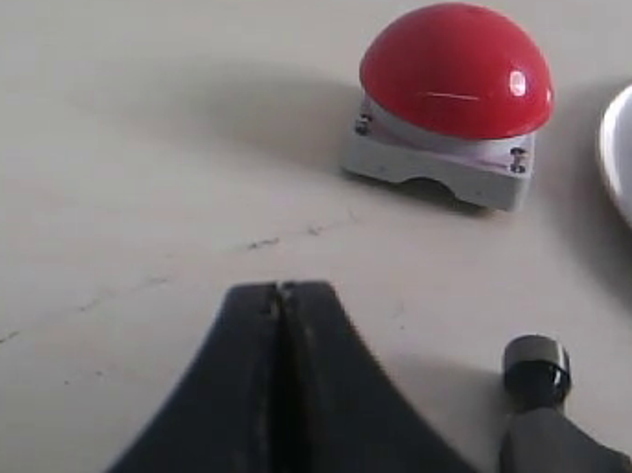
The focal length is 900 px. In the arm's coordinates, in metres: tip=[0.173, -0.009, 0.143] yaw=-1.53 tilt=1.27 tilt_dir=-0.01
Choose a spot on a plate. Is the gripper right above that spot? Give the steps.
Plate: at (631, 140)
Going straight down, the gripper lands: below the image
Error right in the image ~ 0.221 m
Error up in the image ~ 0.292 m
Image right, in the arm's axes = (cos(yaw), sin(yaw)) = (cos(-1.53), sin(-1.53)) = (0.041, -0.999)
Image up, in the arm's axes = (-sin(yaw), cos(yaw)) = (0.999, 0.041)
Move = error right * image right + error up * image up = 0.221 * (0.041, -0.999) + 0.292 * (0.999, 0.041) = (0.301, -0.209) m
Target = tip + move = (0.173, -0.009) + (0.301, -0.209) = (0.474, -0.218) m
Length of the move = sqrt(0.301**2 + (-0.209)**2) = 0.366 m
Lined up (within 0.02 m)? 0.366 >= 0.02, so no
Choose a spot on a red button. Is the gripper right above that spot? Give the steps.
Red button: at (456, 69)
Going straight down, the gripper lands: below the image
Error right in the image ~ 0.106 m
Error up in the image ~ 0.259 m
Image right, in the arm's axes = (cos(yaw), sin(yaw)) = (cos(-1.53), sin(-1.53)) = (0.041, -0.999)
Image up, in the arm's axes = (-sin(yaw), cos(yaw)) = (0.999, 0.041)
Move = error right * image right + error up * image up = 0.106 * (0.041, -0.999) + 0.259 * (0.999, 0.041) = (0.263, -0.095) m
Target = tip + move = (0.173, -0.009) + (0.263, -0.095) = (0.436, -0.104) m
Length of the move = sqrt(0.263**2 + (-0.095)**2) = 0.280 m
Lined up (within 0.02 m)? 0.280 >= 0.02, so no
